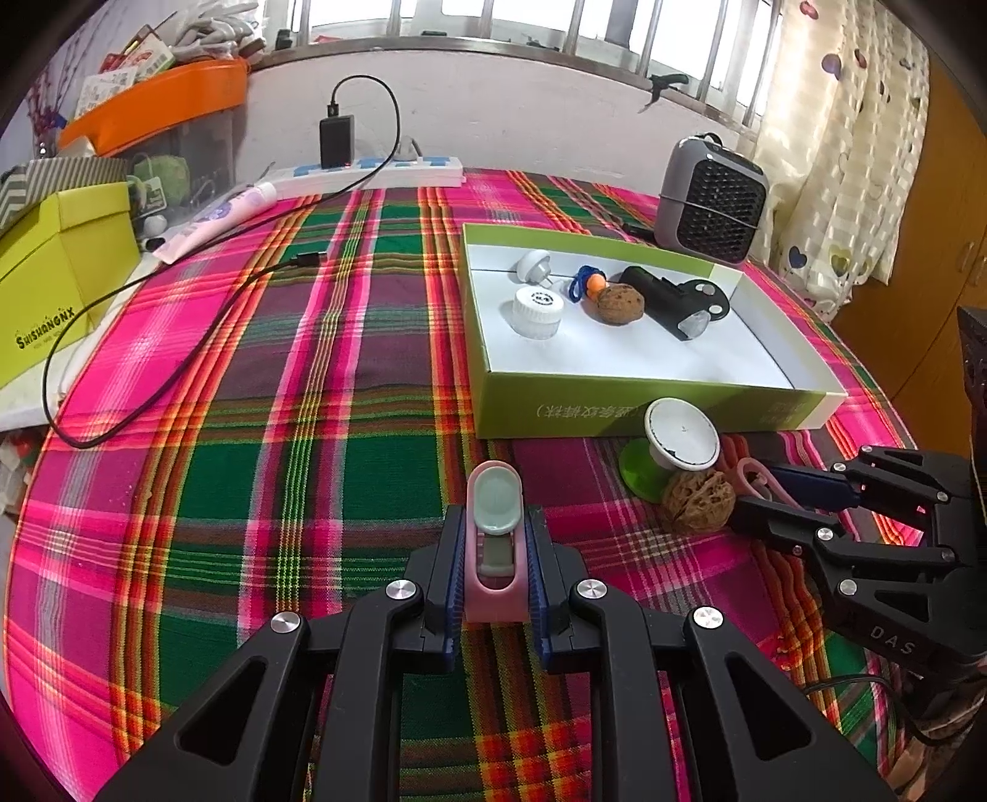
Q: Farther one, the green box located at 752,371 or the small pink gadget located at 495,594?
A: The green box.
Q: Quick check: width of the small pink gadget located at 495,594? (in inches)
A: About 0.7 inches.
Q: So how far away from us is the bright plaid cloth in this picture? (in inches)
A: About 5.6 inches.
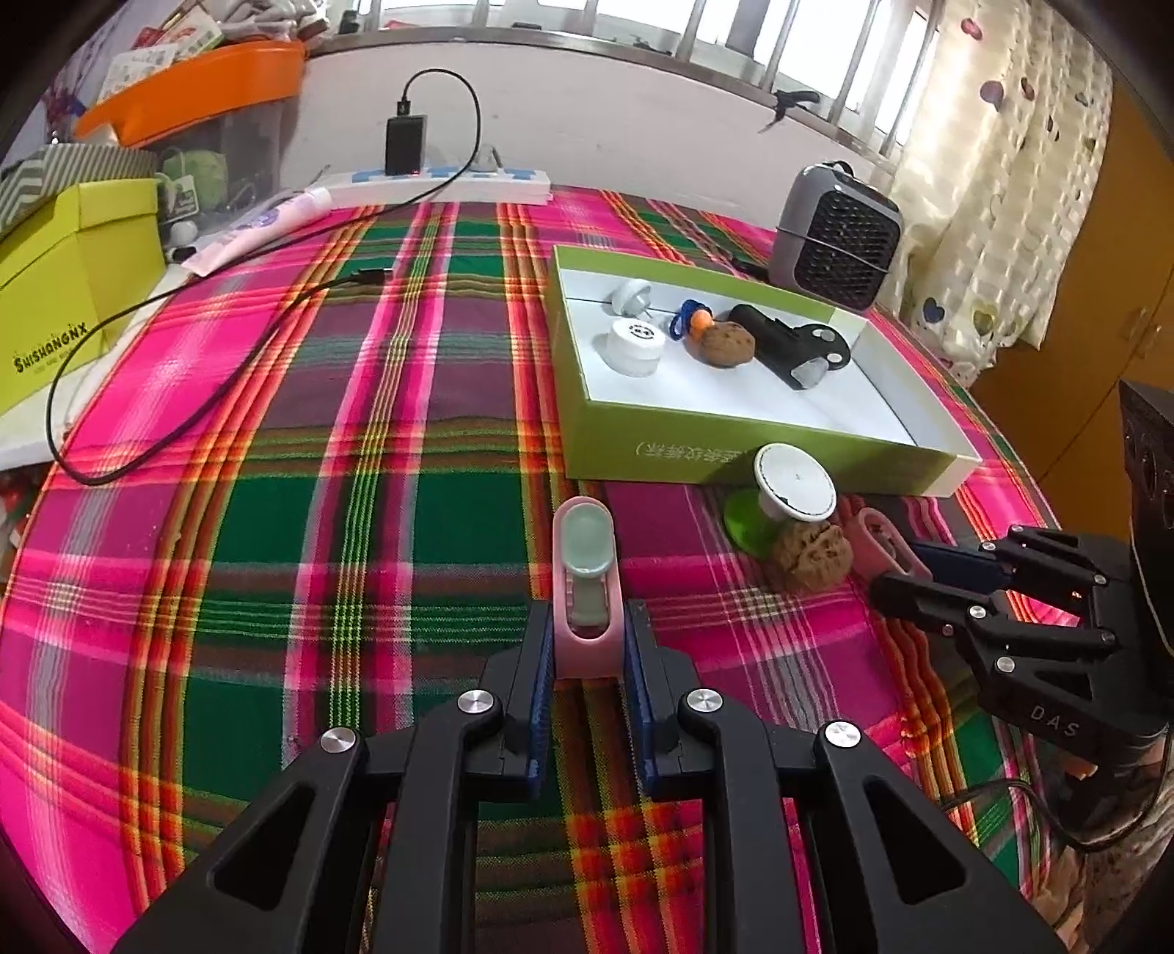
Q: So how far away from us is the small pink gadget located at 588,601 in this picture? (in inches)
A: About 4.5 inches.
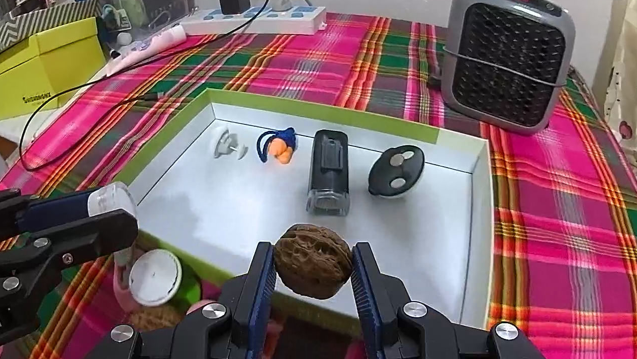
Q: So how far away from us is the grey fan heater in this picture? (in inches)
A: About 7.8 inches.
